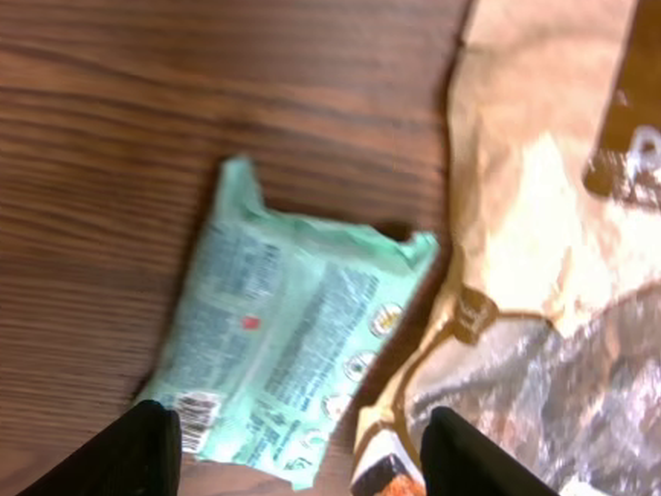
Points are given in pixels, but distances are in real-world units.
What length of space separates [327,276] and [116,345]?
0.306 ft

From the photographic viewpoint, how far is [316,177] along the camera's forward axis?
0.18 meters

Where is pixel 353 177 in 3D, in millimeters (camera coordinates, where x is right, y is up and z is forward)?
(8, 25, 177)

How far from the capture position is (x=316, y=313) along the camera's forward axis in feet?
0.54

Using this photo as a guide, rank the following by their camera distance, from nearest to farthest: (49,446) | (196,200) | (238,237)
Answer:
(238,237), (196,200), (49,446)

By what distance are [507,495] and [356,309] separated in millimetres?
103

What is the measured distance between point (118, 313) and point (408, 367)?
0.370 ft

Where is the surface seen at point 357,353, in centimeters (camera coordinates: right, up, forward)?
(0.9, -3.6, 17.3)

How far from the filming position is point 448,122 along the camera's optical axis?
0.17 meters

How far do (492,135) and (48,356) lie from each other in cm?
18.1

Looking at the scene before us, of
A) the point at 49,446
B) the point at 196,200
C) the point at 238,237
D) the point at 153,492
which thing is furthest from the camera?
the point at 49,446

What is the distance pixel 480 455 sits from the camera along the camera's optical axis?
0.07 m

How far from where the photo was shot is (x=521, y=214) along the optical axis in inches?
6.13

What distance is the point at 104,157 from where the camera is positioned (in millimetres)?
164

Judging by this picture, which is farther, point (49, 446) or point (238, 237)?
point (49, 446)

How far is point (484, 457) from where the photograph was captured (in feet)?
0.24

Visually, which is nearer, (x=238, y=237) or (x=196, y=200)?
(x=238, y=237)

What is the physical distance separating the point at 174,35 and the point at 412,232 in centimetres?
10.6

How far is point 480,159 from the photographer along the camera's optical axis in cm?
16.0

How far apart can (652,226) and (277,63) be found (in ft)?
0.40

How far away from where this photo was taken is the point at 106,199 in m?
0.17

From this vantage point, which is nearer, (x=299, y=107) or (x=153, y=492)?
(x=153, y=492)

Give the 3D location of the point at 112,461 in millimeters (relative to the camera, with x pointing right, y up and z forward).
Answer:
(-31, -30, 67)
